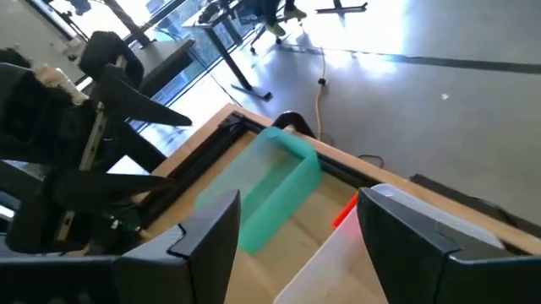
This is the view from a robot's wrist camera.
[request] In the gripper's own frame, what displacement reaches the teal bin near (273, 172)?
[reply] 16 mm to the left, 154 mm down, 359 mm forward
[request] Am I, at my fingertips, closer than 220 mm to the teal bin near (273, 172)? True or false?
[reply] false
